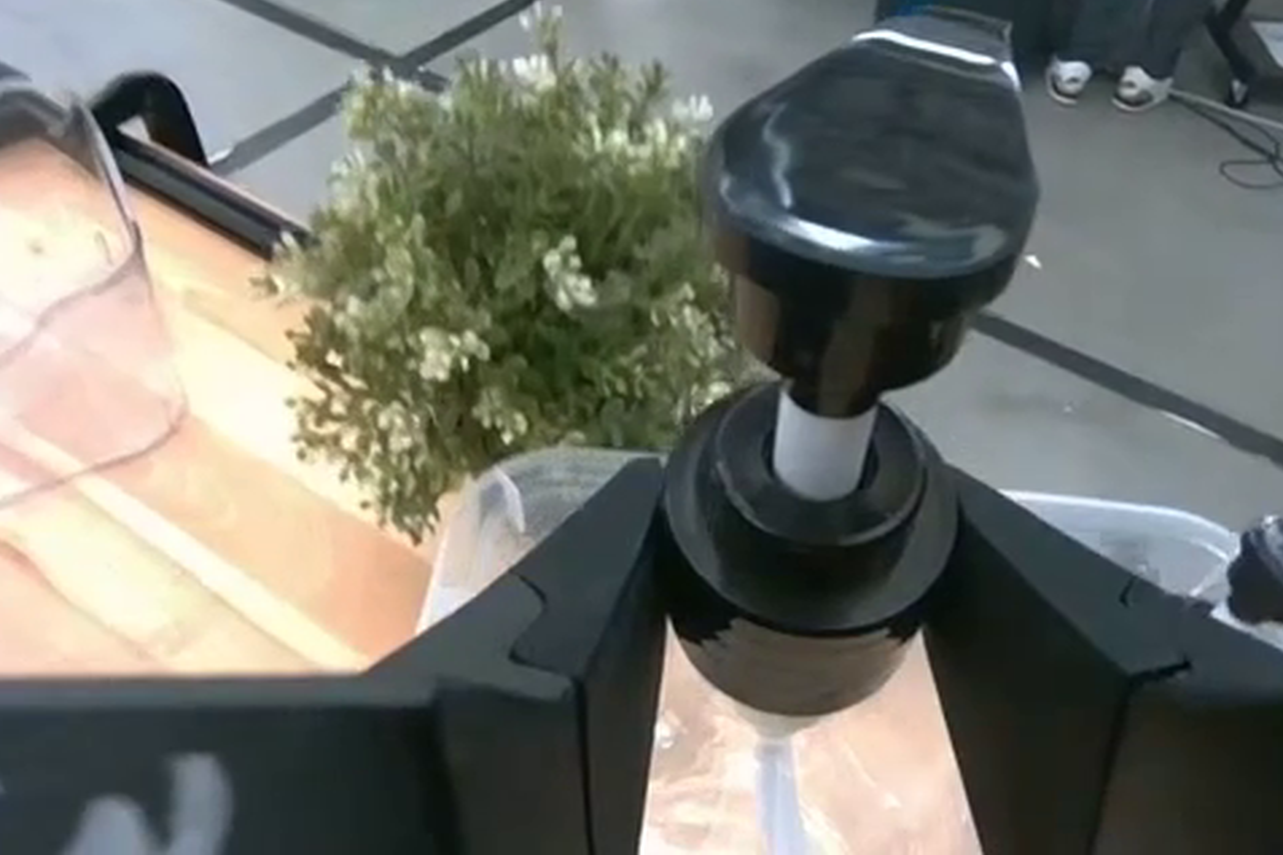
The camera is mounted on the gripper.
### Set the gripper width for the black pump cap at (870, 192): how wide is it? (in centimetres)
~2.7 cm

